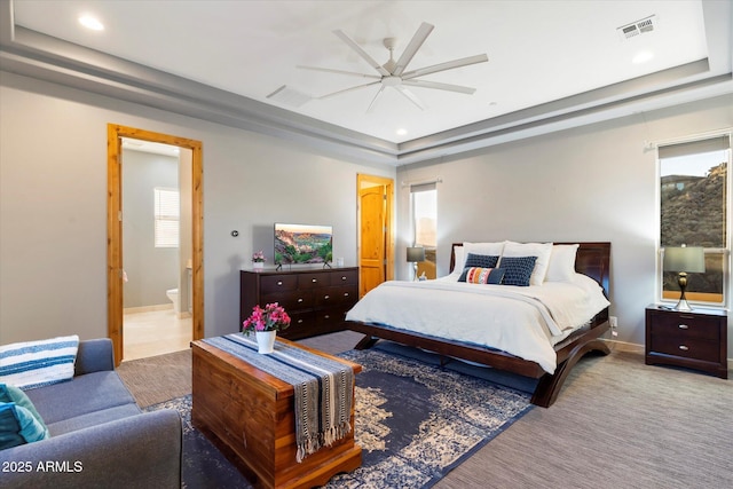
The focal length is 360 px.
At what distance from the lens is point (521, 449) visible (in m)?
2.15

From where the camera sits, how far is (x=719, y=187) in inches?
144

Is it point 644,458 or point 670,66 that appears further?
point 670,66

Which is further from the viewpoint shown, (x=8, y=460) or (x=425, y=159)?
(x=425, y=159)

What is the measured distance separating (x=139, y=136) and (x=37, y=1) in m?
1.42

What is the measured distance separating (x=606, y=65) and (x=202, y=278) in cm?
481

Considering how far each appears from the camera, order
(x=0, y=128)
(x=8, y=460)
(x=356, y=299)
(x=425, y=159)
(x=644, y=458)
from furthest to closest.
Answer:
(x=425, y=159) > (x=356, y=299) > (x=0, y=128) > (x=644, y=458) > (x=8, y=460)

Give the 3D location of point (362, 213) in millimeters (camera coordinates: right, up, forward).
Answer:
(-78, 599, 6949)

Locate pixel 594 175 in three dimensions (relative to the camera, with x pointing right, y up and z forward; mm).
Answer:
(2846, 856, 4469)

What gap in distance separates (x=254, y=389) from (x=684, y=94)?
4.75 meters

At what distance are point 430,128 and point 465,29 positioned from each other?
250cm

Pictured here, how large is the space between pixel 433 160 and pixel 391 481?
17.2 feet

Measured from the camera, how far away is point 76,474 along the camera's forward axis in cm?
104

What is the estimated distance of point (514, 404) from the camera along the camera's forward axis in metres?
2.74

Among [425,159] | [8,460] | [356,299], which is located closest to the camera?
[8,460]

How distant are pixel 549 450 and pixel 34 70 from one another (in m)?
4.88

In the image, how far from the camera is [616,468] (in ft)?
6.43

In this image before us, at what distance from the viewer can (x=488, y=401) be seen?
2.80m

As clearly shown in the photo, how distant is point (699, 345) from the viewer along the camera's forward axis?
11.1 ft

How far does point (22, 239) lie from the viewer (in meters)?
3.18

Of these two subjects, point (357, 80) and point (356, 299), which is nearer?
point (357, 80)

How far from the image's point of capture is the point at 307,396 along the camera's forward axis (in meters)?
1.72

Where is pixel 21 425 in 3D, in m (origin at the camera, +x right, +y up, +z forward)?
(-1.08, -0.57, 1.12)
